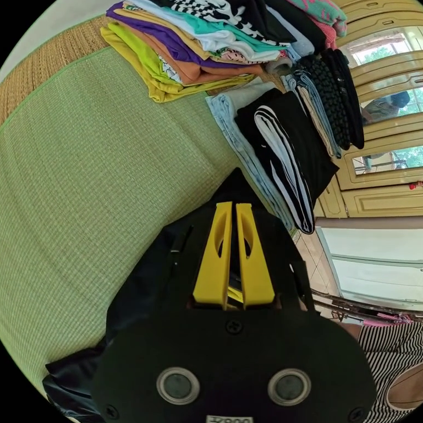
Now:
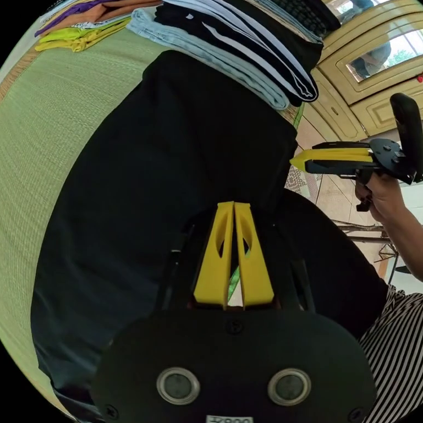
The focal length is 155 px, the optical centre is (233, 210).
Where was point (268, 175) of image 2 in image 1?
hidden
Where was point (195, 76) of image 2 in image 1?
[246, 198]
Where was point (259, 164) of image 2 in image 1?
hidden
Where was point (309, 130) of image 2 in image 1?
hidden
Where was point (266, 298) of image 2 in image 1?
on the gripper
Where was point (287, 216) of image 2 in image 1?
hidden
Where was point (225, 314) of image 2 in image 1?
on the gripper
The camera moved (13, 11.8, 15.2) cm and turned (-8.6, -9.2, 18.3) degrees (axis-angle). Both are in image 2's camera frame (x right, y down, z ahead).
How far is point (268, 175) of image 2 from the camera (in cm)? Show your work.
In image 1: hidden, so can't triangulate
Depth ≈ 23.1 cm
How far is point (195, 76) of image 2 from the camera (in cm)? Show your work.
In image 1: (246, 198)
Lens distortion: too large to triangulate
Depth ≈ 19.1 cm
